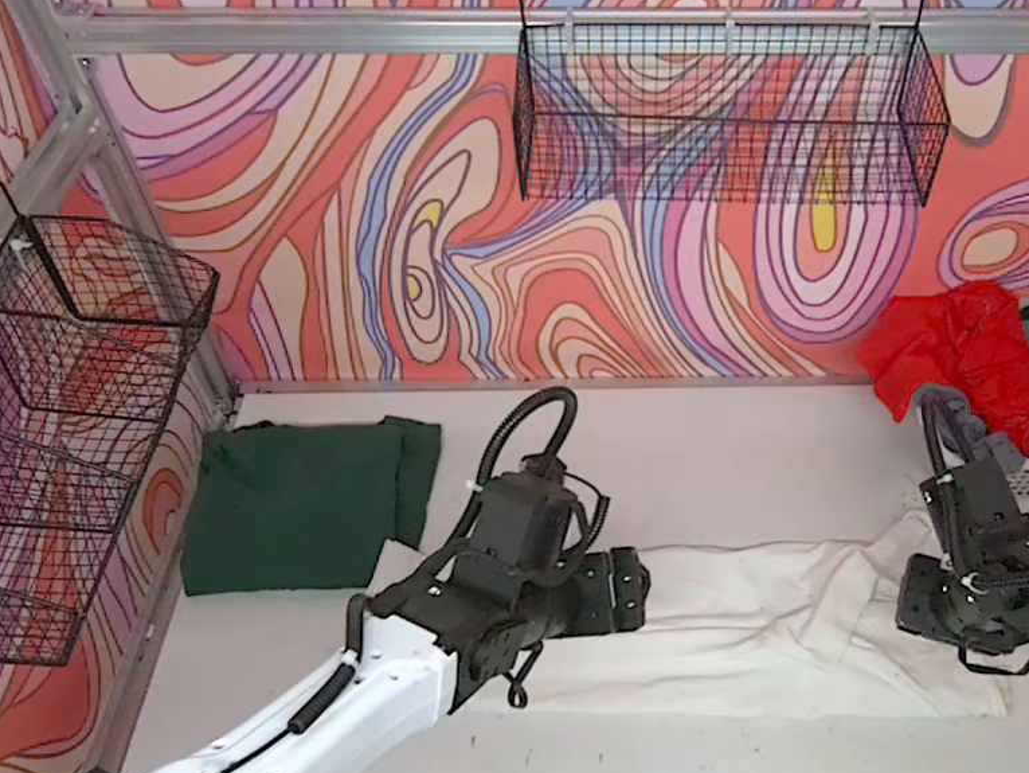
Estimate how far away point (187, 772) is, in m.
0.467
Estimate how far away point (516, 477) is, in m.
0.695
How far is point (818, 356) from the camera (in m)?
1.267
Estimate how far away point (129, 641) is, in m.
1.060
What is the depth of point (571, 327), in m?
1.226
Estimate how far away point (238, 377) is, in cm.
127.0
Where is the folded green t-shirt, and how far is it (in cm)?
(258, 518), 108.7 cm
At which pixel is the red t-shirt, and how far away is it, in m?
(973, 343), 1.180 m
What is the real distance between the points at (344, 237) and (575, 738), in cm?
62.3
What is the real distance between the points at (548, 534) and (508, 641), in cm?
8.3
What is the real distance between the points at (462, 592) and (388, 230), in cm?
63.0
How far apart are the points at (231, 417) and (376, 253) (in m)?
0.297
